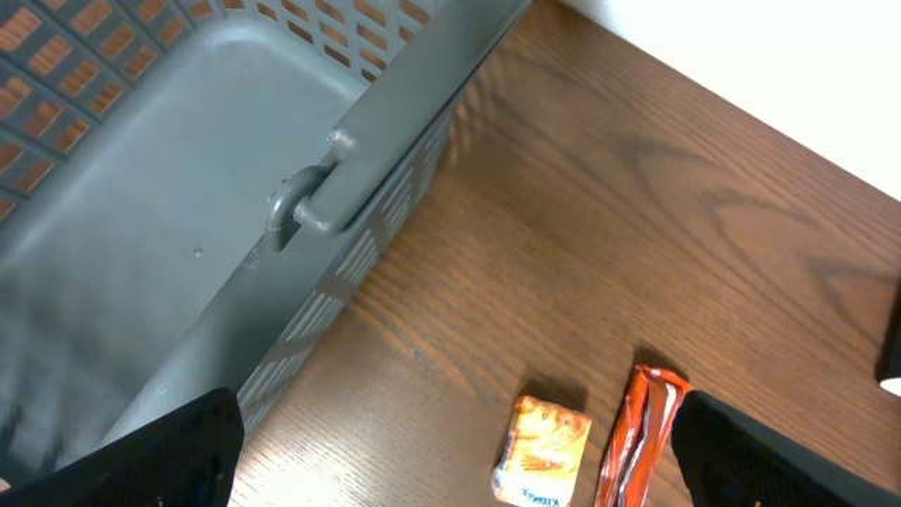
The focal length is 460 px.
For the next grasp on the grey slotted plastic basket @ (213,211), shift left or shift right?
=> left
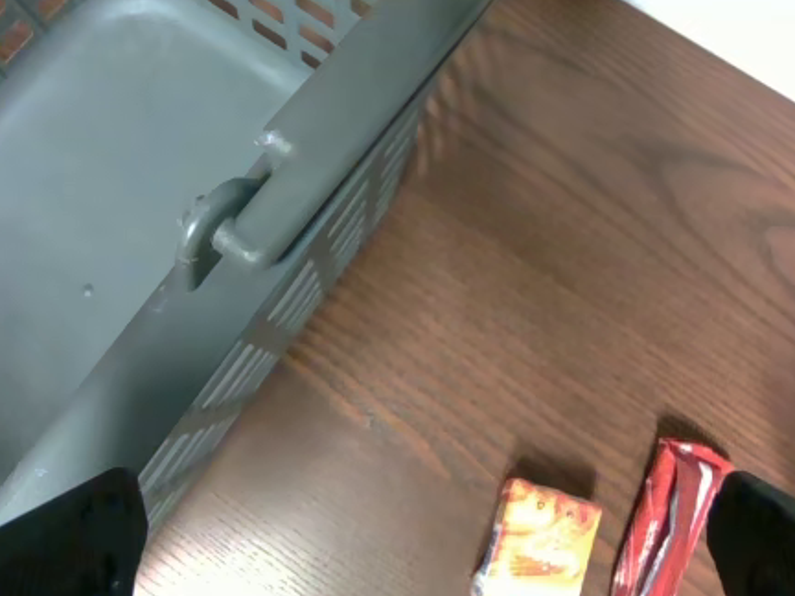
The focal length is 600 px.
For the next grasp on the grey basket @ (48,238), shift left or shift right?
=> left
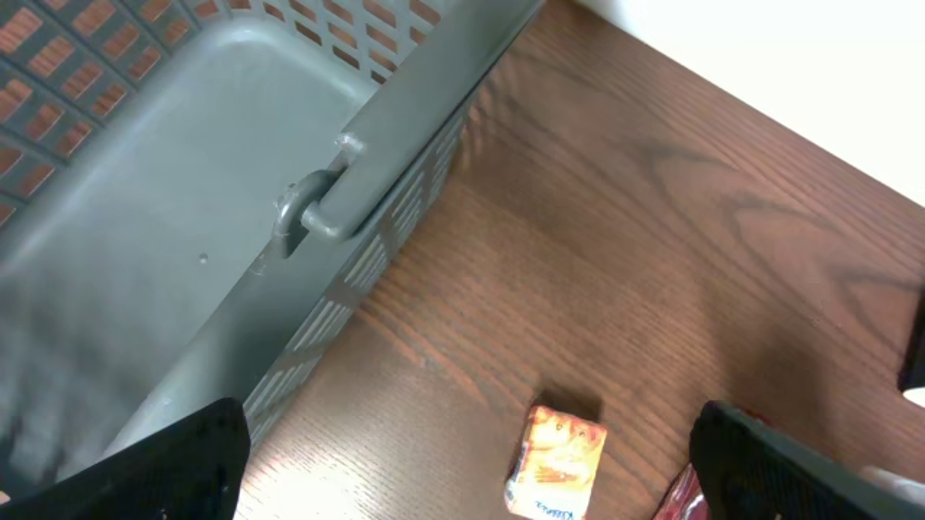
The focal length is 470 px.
For the next grasp on the orange box @ (557,461), shift left or shift right?
=> right
